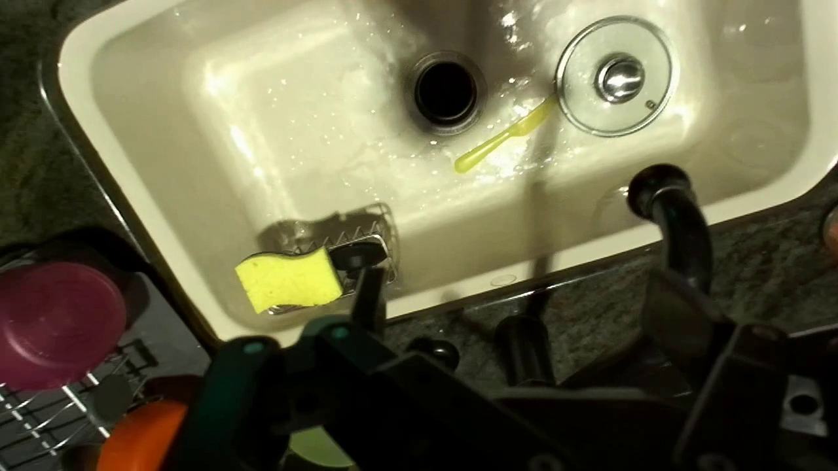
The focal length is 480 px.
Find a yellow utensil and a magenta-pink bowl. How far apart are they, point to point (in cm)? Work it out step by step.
Yellow utensil: at (504, 139), depth ~ 67.8 cm
Magenta-pink bowl: at (59, 324), depth ~ 41.2 cm
Offset in the image plane ~ 47.7 cm
Depth offset = 67.8 - 41.2 = 26.6 cm
Straight-line distance = sqrt(offset in the image plane**2 + depth offset**2) = sqrt(47.7**2 + 26.6**2) = 54.6 cm
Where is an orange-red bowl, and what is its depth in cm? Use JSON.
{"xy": [141, 438], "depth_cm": 46.5}
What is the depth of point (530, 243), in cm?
58.3
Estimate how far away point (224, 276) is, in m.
0.62
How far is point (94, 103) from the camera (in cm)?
50.0
